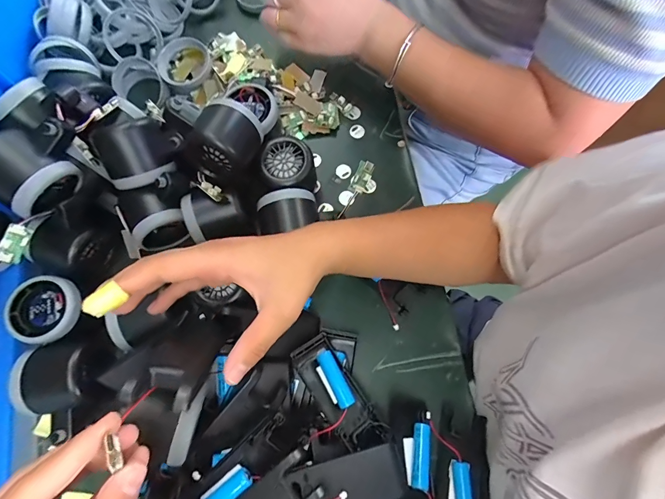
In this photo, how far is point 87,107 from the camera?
332 millimetres

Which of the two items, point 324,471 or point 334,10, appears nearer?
point 324,471

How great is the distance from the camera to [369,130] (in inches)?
15.49

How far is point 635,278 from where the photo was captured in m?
0.200

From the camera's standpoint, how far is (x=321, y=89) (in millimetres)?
400

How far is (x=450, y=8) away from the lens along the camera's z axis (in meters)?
0.399

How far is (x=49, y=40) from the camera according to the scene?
1.178 feet

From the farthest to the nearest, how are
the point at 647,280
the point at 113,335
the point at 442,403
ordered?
the point at 442,403
the point at 113,335
the point at 647,280

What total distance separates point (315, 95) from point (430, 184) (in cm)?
24.4

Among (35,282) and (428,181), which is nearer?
(35,282)

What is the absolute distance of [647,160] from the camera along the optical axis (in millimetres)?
210

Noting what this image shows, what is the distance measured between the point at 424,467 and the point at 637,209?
24.4 cm

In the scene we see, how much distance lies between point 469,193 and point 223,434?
503 millimetres

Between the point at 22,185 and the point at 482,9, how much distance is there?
0.467 metres

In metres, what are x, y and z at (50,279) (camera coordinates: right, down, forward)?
(-0.247, 0.027, 0.300)

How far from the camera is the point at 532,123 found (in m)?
0.331

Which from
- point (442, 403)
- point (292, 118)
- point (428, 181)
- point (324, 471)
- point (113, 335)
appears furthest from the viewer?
point (428, 181)

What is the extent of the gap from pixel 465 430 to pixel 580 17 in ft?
1.197

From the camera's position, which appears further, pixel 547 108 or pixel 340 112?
pixel 340 112

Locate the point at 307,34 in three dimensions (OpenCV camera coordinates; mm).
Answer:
(-25, -219, 350)

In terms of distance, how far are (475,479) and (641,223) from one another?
9.84 inches

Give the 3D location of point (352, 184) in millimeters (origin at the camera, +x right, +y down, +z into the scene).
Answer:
(19, -62, 326)

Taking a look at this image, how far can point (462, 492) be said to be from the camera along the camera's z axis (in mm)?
288
